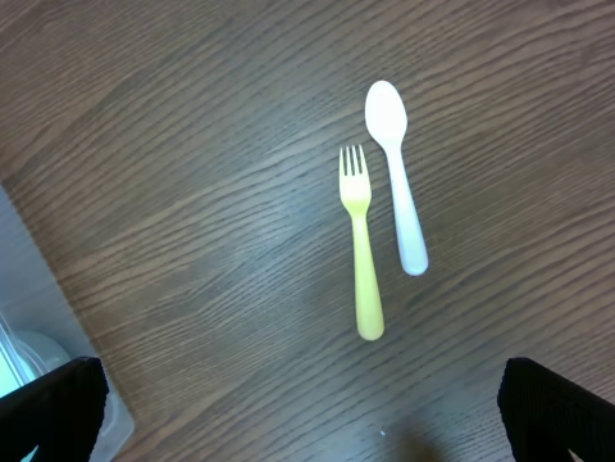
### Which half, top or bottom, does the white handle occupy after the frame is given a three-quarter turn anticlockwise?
Bottom

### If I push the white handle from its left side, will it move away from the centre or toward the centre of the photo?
Away from the centre

